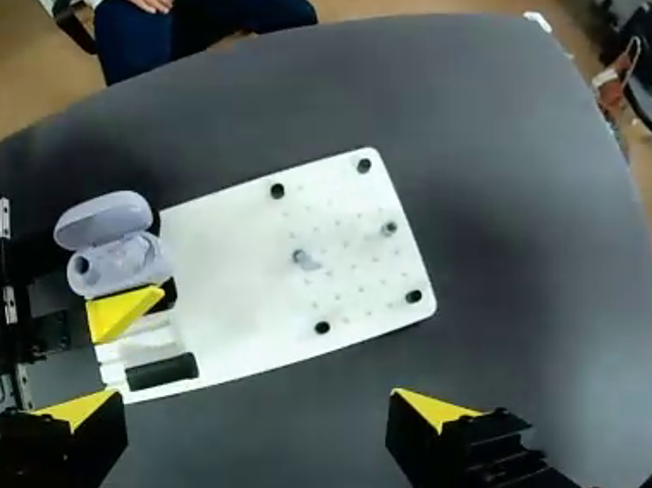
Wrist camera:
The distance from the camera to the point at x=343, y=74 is 14 inches.
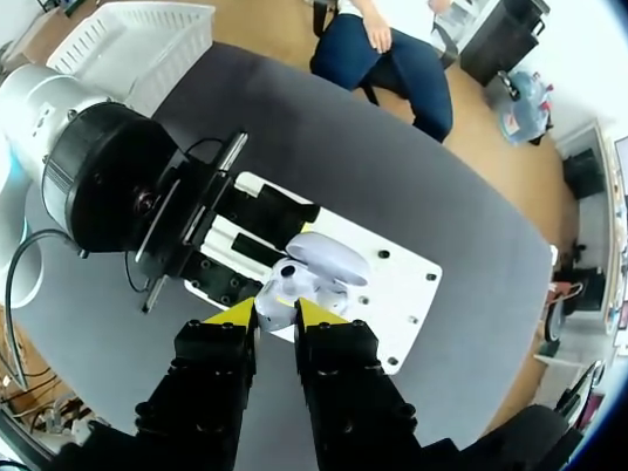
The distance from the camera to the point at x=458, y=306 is 13 inches.
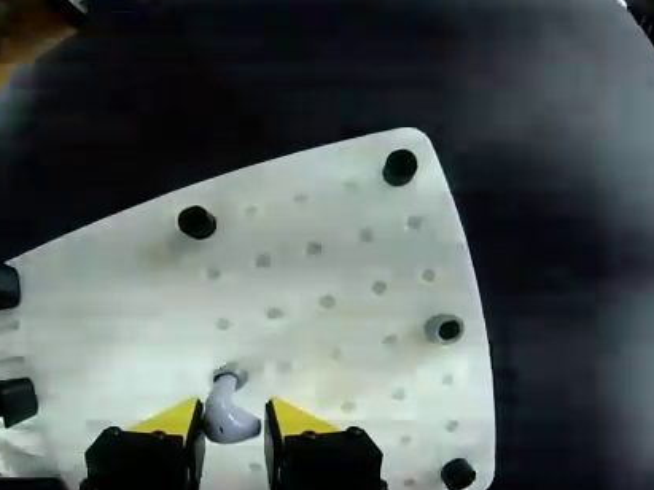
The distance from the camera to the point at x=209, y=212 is 5 inches.
